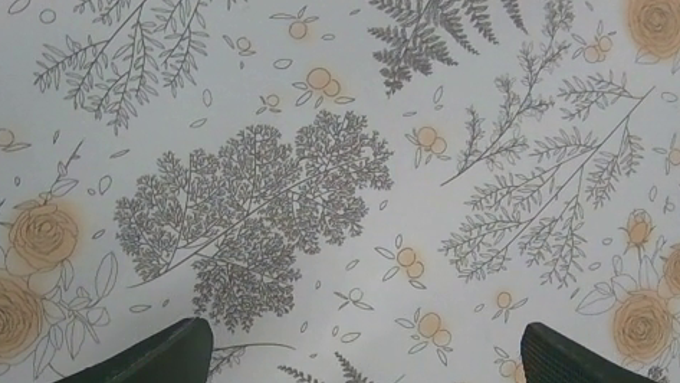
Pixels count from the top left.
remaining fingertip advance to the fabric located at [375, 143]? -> Looks like 140 mm.
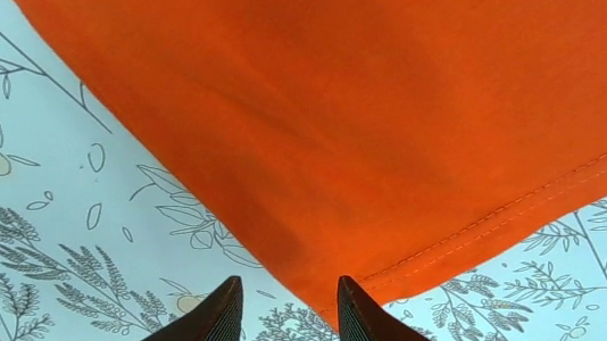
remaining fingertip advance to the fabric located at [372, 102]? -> Looks like 38 mm.
